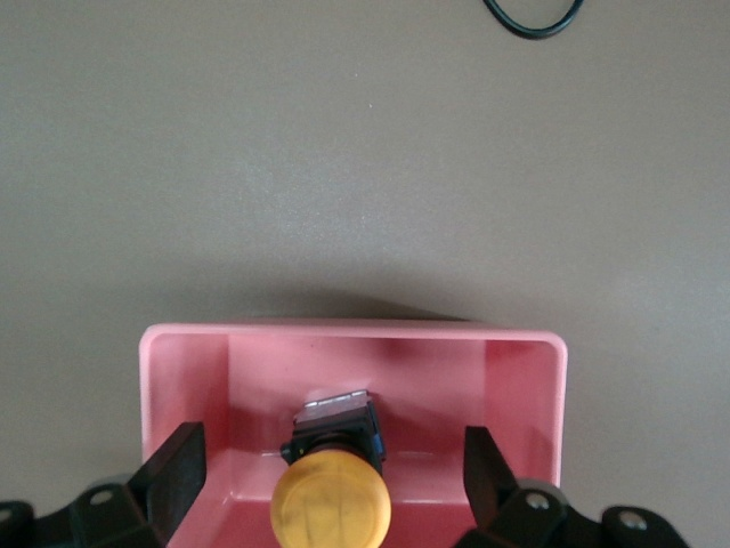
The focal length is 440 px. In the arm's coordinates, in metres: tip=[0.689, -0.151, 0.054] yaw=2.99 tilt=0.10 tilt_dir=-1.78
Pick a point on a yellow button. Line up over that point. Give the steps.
Yellow button: at (332, 502)
Going straight down, the gripper lands at: (338, 436)
Offset right in the picture: about -0.001 m
Offset up in the picture: about -0.011 m
Picture right, in the arm's axes = (cos(yaw), sin(yaw)) = (cos(2.99), sin(2.99)) = (-0.989, 0.151)
Picture up, in the arm's axes = (-sin(yaw), cos(yaw)) = (-0.151, -0.989)
Move = offset right * picture right + offset up * picture up = -0.001 * (-0.989, 0.151) + (-0.011) * (-0.151, -0.989) = (0.003, 0.011) m
New position = tip + move = (0.689, -0.151) + (0.003, 0.011) = (0.692, -0.140) m
Length of the move = sqrt(0.003^2 + 0.011^2) = 0.011 m
Lined up to begin with (within 0.02 m)? 0.011 < 0.02, so yes
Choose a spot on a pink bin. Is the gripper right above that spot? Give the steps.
Pink bin: at (343, 333)
Going straight down, the gripper lands at: (338, 436)
Offset right in the picture: about 0.002 m
Offset up in the picture: about 0.039 m
Picture right, in the arm's axes = (cos(yaw), sin(yaw)) = (cos(2.99), sin(2.99)) = (-0.989, 0.151)
Picture up, in the arm's axes = (-sin(yaw), cos(yaw)) = (-0.151, -0.989)
Move = offset right * picture right + offset up * picture up = 0.002 * (-0.989, 0.151) + 0.039 * (-0.151, -0.989) = (-0.008, -0.038) m
New position = tip + move = (0.689, -0.151) + (-0.008, -0.038) = (0.681, -0.189) m
Length of the move = sqrt((-0.008)^2 + (-0.038)^2) = 0.039 m
Lined up (within 0.02 m)? 0.039 >= 0.02, so no
